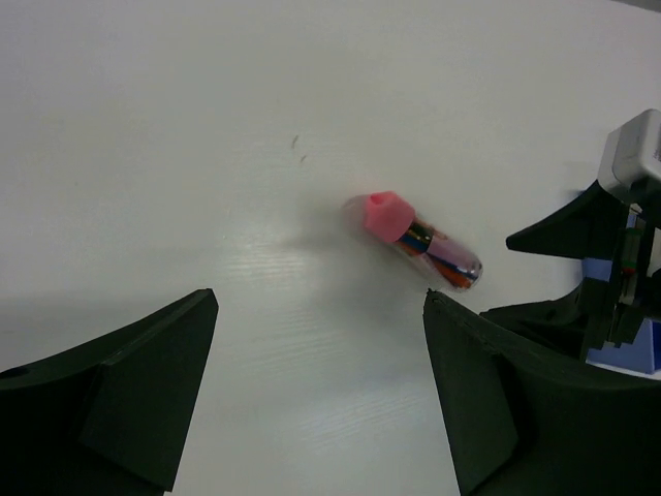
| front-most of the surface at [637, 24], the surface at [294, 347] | the surface at [294, 347] |
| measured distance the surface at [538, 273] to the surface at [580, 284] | 26cm |
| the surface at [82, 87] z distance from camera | 30cm |
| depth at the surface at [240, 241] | 34cm |
